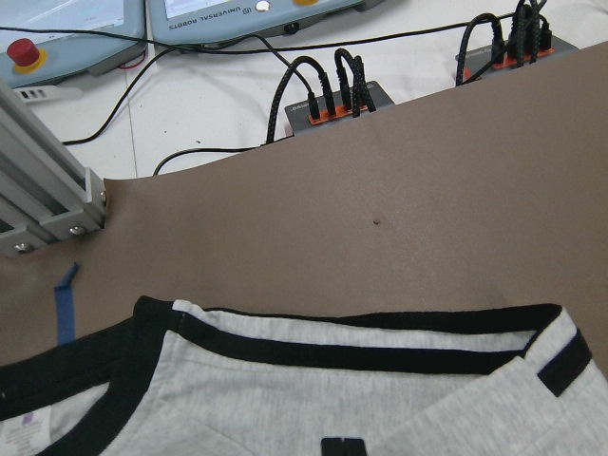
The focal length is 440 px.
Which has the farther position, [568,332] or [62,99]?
[62,99]

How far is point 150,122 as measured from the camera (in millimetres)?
459

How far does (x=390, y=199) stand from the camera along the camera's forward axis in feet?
0.863

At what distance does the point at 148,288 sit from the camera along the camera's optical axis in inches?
9.91

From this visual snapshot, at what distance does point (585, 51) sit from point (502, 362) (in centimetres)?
23.1

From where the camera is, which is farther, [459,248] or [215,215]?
[215,215]

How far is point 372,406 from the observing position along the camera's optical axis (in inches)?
8.06

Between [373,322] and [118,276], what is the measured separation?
14.9 centimetres

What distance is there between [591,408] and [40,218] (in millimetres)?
286

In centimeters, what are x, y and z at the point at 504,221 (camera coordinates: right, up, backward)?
(11.3, 0.3, -24.8)

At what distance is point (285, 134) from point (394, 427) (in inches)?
11.35

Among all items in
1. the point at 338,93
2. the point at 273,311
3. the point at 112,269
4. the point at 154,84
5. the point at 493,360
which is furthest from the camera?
the point at 154,84

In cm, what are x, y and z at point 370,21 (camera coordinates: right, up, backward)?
(7.3, 23.0, -49.2)

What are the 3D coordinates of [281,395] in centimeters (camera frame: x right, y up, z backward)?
(-1.1, -8.2, -21.2)

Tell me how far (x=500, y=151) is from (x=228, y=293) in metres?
0.185

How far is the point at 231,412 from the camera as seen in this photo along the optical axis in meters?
0.211

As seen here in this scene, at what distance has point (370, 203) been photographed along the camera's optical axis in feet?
0.862

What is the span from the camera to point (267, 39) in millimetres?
492

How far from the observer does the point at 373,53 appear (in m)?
0.467

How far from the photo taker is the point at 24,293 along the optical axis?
0.258 m

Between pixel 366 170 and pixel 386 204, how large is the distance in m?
0.028

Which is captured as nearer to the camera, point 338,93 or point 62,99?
point 338,93

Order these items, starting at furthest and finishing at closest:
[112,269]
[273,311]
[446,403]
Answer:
[112,269]
[273,311]
[446,403]
